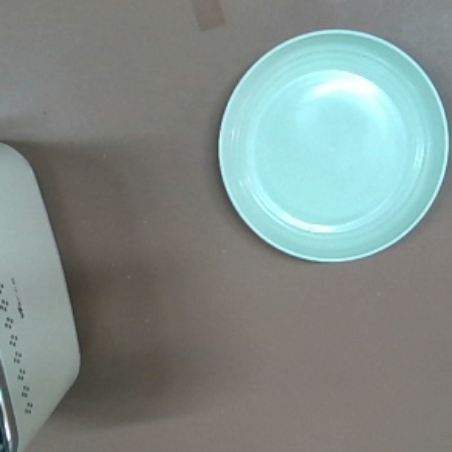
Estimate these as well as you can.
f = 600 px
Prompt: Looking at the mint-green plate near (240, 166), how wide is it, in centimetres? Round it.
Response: 20 centimetres

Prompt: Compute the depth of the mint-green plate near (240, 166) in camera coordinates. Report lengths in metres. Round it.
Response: 0.53 metres

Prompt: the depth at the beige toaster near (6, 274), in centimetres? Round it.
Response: 43 centimetres

